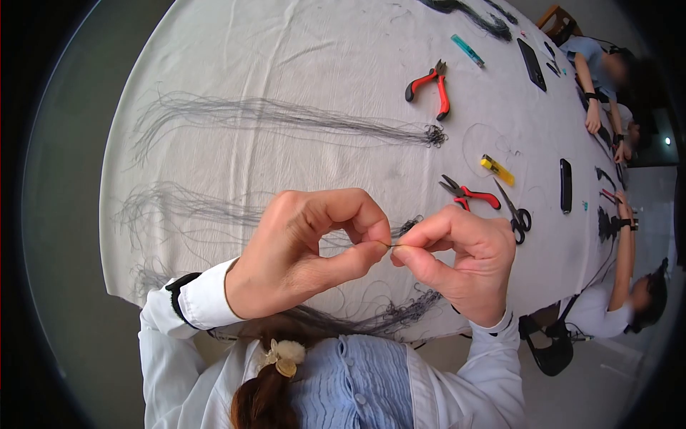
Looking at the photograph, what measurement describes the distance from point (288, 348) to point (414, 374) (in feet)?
0.436

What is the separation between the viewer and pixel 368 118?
0.267 m

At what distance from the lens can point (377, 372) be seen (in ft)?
0.582

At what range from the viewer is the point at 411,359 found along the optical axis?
0.215 m

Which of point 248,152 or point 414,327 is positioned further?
point 414,327

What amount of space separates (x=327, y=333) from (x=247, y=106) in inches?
12.42

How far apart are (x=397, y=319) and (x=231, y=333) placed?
24.3cm

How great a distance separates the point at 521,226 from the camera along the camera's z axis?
0.328 meters

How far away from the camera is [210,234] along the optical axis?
0.234 meters

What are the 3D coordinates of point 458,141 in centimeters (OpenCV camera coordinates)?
(15.4, -11.5, 29.6)

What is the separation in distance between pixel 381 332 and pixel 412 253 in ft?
0.677

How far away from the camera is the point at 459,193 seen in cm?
29.1

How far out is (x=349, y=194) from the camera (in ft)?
0.411

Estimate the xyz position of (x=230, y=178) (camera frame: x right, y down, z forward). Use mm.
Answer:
(-157, -47, 236)

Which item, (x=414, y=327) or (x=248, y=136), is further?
(x=414, y=327)

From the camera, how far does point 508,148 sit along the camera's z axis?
0.318 m

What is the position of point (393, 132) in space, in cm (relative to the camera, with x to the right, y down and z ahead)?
(4.7, -11.2, 27.4)

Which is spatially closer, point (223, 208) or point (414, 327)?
point (223, 208)

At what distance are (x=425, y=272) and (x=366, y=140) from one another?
194 mm

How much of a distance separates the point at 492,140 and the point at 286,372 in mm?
431

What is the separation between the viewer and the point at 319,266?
0.117m
